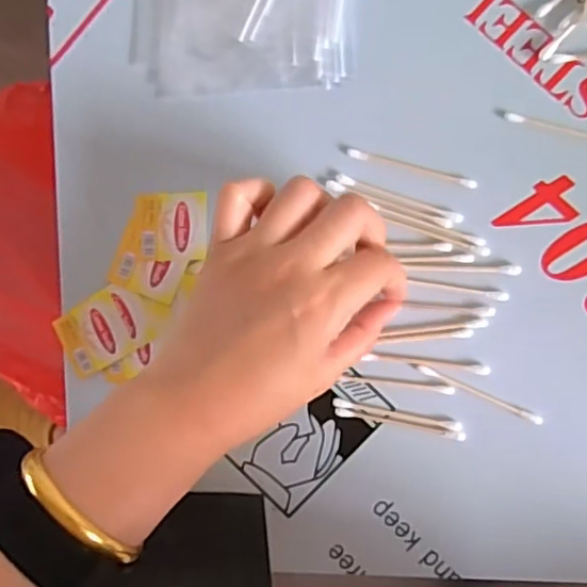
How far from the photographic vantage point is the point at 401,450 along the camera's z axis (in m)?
0.356

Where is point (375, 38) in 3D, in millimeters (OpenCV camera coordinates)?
(46, -140, 361)

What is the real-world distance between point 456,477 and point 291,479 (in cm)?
9.4

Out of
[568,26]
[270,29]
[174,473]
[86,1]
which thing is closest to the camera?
[174,473]

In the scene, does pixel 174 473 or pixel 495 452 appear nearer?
pixel 174 473

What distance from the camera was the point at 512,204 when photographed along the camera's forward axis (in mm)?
343

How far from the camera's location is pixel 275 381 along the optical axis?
29.6 centimetres

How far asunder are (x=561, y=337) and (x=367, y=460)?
12.7 centimetres

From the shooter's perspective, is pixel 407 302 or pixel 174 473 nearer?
pixel 174 473

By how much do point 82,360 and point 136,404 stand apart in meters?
0.116

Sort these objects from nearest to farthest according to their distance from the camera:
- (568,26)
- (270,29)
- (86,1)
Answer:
(568,26) → (270,29) → (86,1)

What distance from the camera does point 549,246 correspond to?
13.35 inches

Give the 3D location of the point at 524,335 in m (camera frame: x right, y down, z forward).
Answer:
(0.125, 0.023, 0.340)

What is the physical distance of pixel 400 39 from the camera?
0.358 metres

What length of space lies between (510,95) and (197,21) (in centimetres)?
17.9

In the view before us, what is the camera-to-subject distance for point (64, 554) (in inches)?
10.59

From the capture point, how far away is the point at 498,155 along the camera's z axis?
0.344 m

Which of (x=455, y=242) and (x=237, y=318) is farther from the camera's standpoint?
(x=455, y=242)

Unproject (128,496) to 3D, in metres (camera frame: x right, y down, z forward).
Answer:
(-0.070, 0.088, 0.285)

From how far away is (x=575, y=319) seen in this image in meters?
0.335

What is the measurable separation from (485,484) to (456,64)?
22.9cm

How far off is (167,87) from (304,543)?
27.4 cm

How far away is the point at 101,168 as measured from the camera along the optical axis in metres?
0.401
